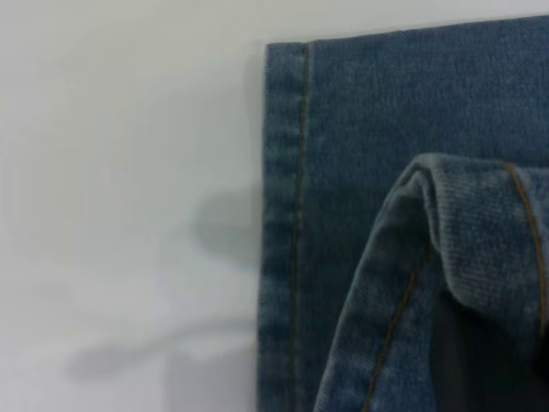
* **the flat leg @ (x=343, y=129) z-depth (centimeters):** 18.5
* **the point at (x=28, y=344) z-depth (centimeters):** 17.7
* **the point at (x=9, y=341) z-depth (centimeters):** 17.7
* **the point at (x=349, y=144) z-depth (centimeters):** 18.3
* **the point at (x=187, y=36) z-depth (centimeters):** 20.2
